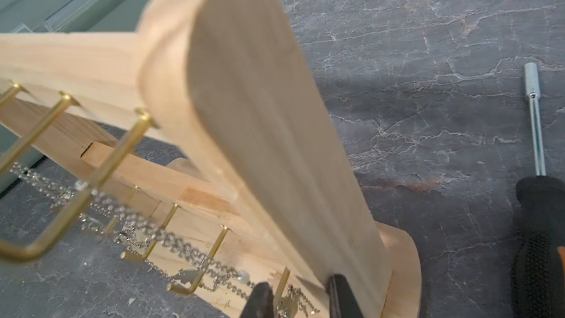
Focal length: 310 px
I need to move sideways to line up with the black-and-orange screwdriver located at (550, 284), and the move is 117 mm to the right.
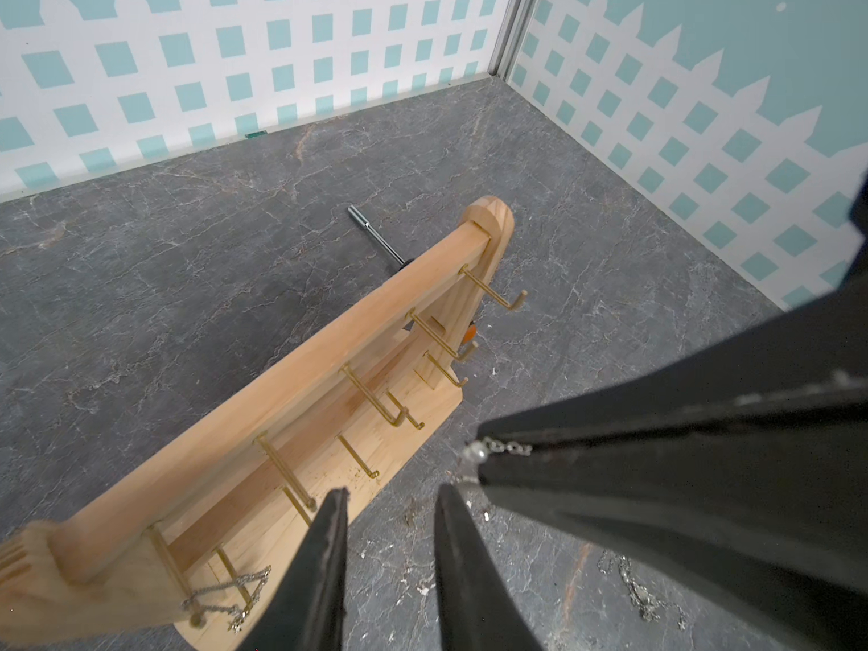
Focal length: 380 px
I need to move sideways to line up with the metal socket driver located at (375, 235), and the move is 16 mm to the left.
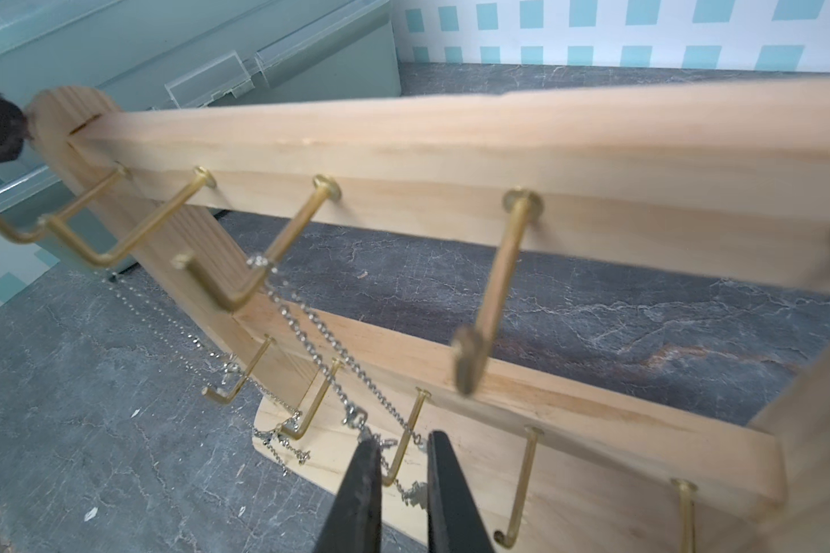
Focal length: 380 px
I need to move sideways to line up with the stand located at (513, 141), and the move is 17 mm to the right.
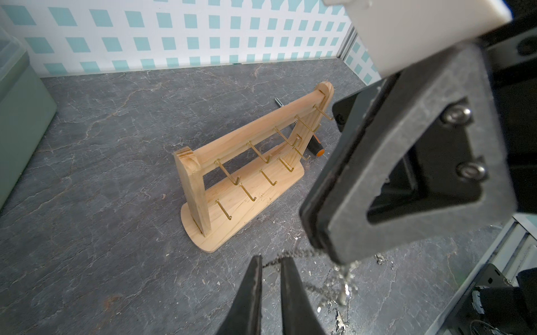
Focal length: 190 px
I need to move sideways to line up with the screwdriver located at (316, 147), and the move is 105 mm to the right.
